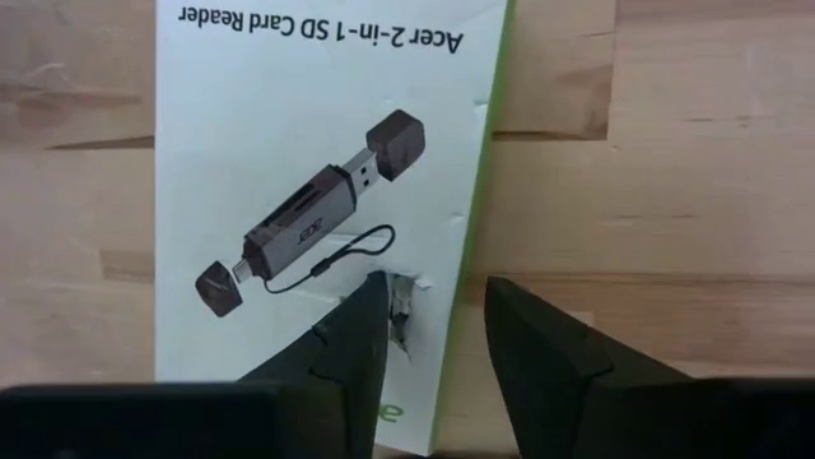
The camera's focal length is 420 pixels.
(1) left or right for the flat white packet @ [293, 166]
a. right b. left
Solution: b.
